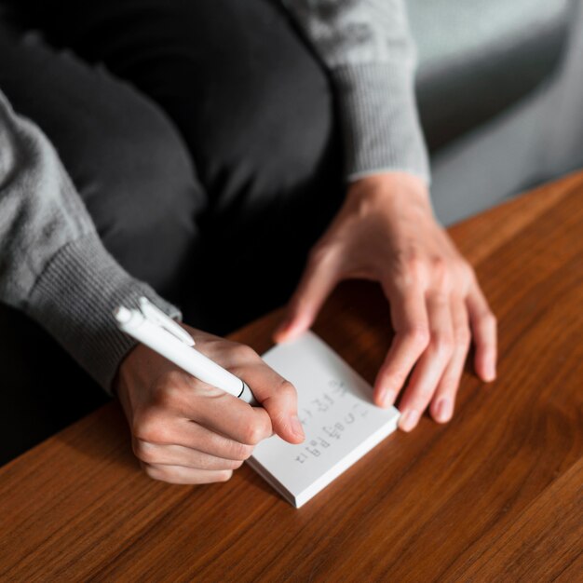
Need the farther of the pen clip @ 164,321 and the white notepad @ 321,420 from the camera.
Answer:
Looks like the white notepad.
Estimate the actual length of the pen clip @ 164,321. In cm, please.
Answer:
It's about 3.5 cm long.
Edge to edge, how wide is the ribbed cuff @ 88,305, in cm?
Answer:
Roughly 9.2 cm.
how far the ribbed cuff @ 88,305 from the white notepad @ 321,420
In cm, please.
Answer:
My estimate is 15.5 cm.
For the ribbed cuff @ 88,305 and the white pen @ 177,347, whose distance to the camera is larger?
Answer:
The ribbed cuff is the farther one.
